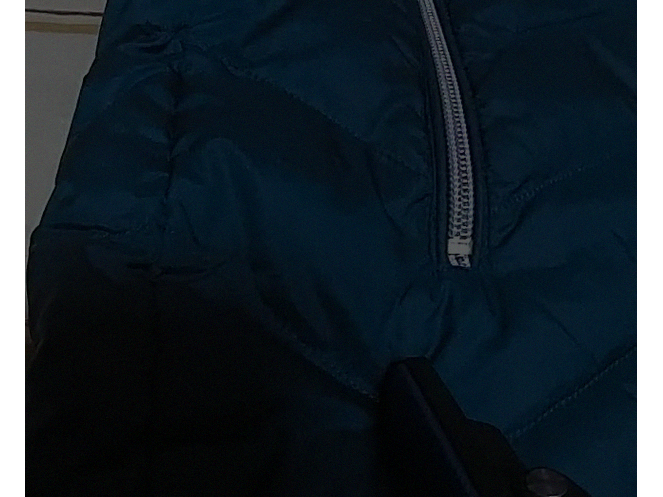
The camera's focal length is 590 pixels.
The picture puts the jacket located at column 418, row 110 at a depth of 14 cm.
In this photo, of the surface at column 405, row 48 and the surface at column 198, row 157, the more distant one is the surface at column 405, row 48.
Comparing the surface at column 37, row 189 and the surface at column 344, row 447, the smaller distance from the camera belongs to the surface at column 344, row 447.
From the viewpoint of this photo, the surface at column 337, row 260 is 12 cm away.
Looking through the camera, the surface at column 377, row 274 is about 12 cm away.
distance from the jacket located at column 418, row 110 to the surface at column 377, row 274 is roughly 5 cm
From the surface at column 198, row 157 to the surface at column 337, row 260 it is 4 cm.
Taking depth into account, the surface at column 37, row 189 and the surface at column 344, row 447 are 9 cm apart.
